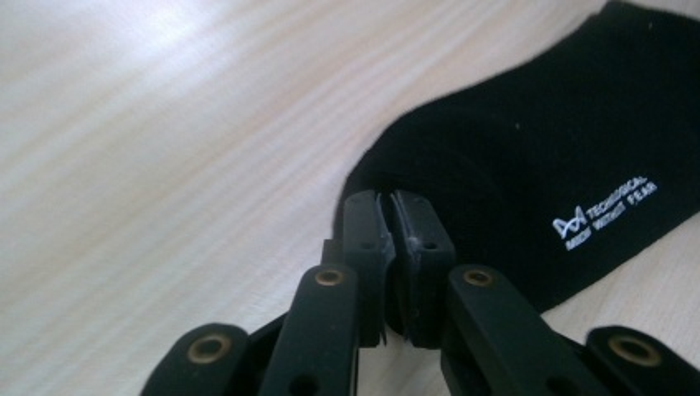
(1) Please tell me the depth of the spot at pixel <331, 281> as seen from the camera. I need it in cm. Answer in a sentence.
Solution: In camera coordinates, the spot at pixel <331, 281> has a depth of 7.0 cm.
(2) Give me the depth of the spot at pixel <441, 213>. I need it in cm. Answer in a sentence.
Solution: The spot at pixel <441, 213> is at a depth of 10.1 cm.
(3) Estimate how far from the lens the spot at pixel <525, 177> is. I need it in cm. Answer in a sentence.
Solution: The range from the camera to the spot at pixel <525, 177> is 11.0 cm.
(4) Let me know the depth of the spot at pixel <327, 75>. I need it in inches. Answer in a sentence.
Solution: Looking through the camera, the spot at pixel <327, 75> is about 5.8 in away.
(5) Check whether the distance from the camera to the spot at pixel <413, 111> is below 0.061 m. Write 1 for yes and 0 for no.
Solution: 0
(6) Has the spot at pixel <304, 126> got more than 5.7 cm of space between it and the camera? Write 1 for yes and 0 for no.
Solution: 1
